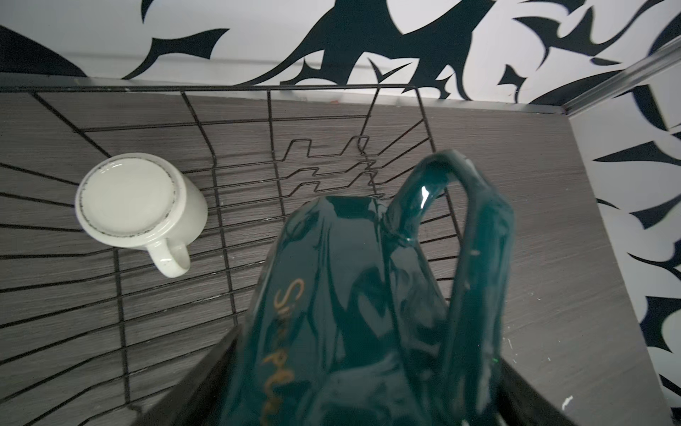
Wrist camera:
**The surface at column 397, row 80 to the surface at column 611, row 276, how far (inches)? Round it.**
26 inches.

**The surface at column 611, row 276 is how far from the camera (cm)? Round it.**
55 centimeters.

